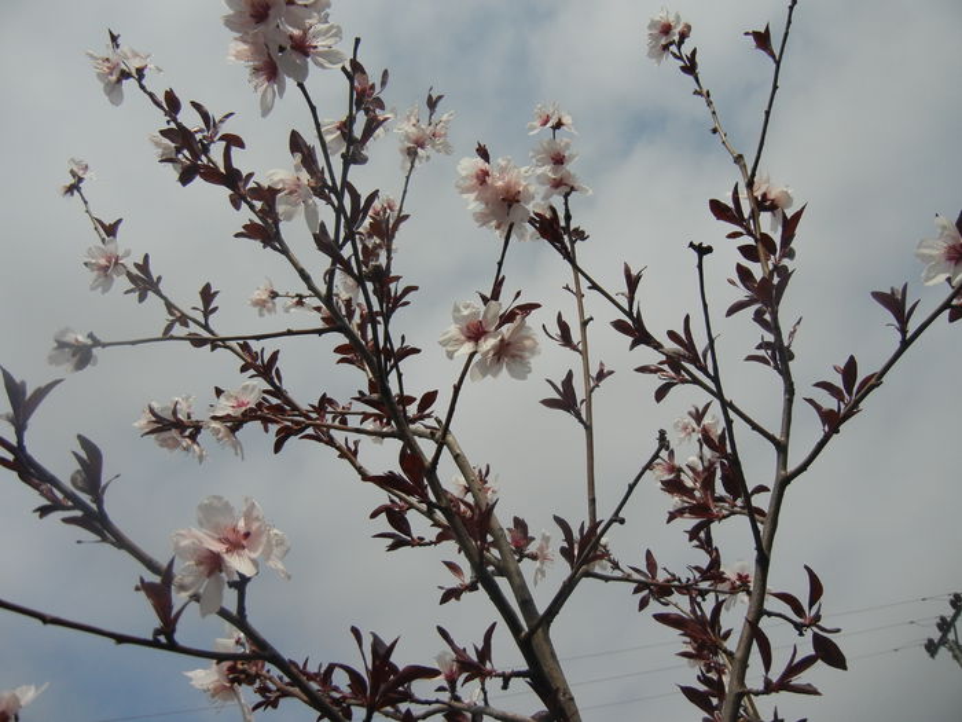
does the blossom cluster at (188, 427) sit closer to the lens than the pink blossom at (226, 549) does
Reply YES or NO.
NO
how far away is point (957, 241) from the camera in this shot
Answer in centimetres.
44.3cm
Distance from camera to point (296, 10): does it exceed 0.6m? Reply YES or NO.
NO
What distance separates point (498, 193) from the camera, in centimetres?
47.5cm
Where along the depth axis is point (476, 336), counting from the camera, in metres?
0.435m
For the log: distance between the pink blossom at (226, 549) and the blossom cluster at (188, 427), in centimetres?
23.6cm
